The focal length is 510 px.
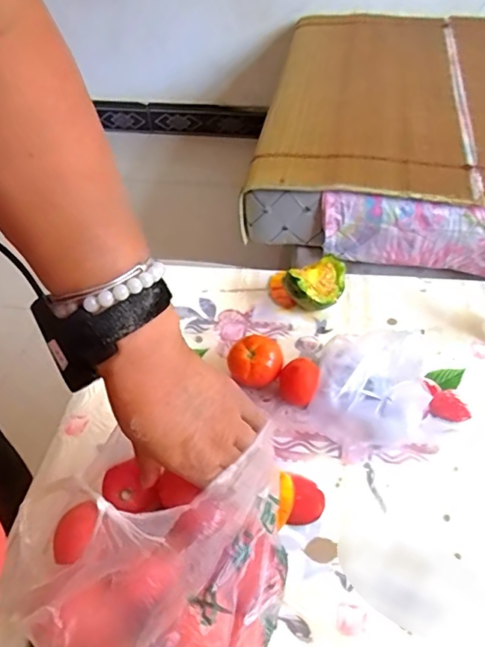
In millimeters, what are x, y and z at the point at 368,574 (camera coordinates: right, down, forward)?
(108, 215, 438)

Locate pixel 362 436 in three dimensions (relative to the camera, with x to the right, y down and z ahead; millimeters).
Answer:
(120, 113, 511)

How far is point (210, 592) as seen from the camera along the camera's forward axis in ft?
1.163

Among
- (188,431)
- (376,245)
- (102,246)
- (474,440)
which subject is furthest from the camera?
(376,245)

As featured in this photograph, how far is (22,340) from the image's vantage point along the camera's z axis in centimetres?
139.1

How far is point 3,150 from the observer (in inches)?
10.76

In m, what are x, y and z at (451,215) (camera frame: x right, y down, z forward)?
(0.371, -0.192, 0.906)

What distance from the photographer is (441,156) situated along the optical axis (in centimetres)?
99.5

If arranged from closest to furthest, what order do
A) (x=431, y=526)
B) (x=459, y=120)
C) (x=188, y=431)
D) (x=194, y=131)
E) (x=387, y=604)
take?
(x=188, y=431), (x=387, y=604), (x=431, y=526), (x=459, y=120), (x=194, y=131)

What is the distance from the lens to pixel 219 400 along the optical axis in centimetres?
36.1

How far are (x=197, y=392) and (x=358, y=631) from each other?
0.243 m

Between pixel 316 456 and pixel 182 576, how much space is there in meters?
0.215

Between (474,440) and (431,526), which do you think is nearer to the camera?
(431,526)

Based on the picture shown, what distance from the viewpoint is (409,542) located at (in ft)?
1.500

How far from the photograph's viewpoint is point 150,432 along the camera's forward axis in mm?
339

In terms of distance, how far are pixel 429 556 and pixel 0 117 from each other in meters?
0.463

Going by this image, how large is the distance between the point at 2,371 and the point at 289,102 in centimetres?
106.5

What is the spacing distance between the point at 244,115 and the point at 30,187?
5.852 ft

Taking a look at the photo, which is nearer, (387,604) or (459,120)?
(387,604)

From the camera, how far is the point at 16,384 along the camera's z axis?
1362 mm

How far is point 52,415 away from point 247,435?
3.614ft

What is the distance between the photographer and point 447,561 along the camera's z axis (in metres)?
0.447

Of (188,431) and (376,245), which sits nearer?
(188,431)
